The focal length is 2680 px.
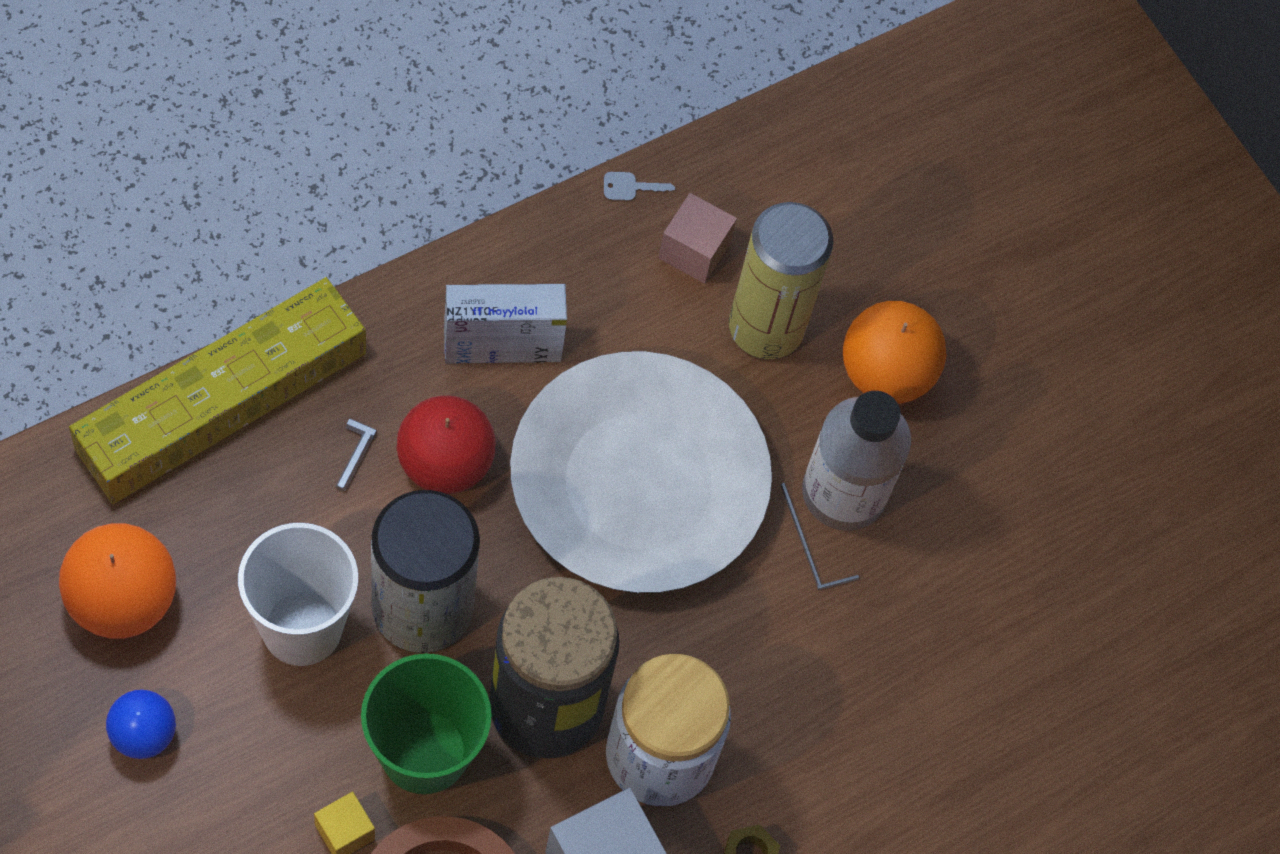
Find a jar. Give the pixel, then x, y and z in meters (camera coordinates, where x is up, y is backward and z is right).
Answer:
[553,667], at (-0.142, -1.580, -0.051)

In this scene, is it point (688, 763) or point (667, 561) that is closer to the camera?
point (688, 763)

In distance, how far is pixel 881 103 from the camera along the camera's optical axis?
1929mm

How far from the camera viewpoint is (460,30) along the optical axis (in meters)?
2.695

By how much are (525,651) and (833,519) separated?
11.23 inches

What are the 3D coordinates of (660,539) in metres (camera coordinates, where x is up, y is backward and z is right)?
(-0.074, -1.771, 0.014)

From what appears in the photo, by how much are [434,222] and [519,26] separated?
9.49 inches

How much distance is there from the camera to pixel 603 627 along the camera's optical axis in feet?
5.226

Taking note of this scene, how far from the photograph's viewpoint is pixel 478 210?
2613 millimetres

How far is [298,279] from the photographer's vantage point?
2565mm

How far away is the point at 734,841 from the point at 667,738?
109mm

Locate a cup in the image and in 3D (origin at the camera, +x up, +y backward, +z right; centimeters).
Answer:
(425, 721), at (-18.7, -170.5, -13.6)

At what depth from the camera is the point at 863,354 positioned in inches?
70.31

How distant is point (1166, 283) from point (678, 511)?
1.295 feet

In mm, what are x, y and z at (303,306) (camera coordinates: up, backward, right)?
(80, -1778, -223)

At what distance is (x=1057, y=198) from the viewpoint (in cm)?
190.9

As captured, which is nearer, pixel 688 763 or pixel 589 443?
pixel 688 763

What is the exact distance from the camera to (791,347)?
1.825 m
